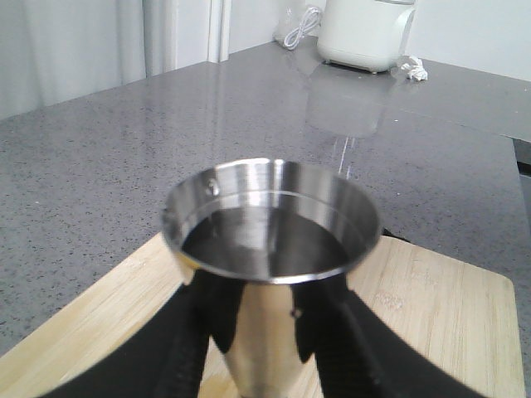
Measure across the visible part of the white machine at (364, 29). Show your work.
Physical span ≈ 21.4 cm
Edges: (322, 22), (407, 38)
Span in pixels = √((407 - 322)² + (38 - 22)²) = 86 px
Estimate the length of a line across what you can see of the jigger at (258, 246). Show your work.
Physical span ≈ 4.6 cm
Edges: (213, 338), (299, 164)
Span in pixels = √((299 - 213)² + (338 - 164)²) = 194 px
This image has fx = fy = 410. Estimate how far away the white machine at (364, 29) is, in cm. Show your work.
Distance = focal length · physical span / span in pixels = 410 · 21.4 / 86 = 102.0 cm
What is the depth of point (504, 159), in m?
0.633
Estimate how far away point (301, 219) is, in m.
0.107
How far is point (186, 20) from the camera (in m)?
0.798
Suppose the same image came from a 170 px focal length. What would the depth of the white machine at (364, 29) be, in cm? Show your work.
Distance = focal length · physical span / span in pixels = 170 · 21.4 / 86 = 42.3 cm
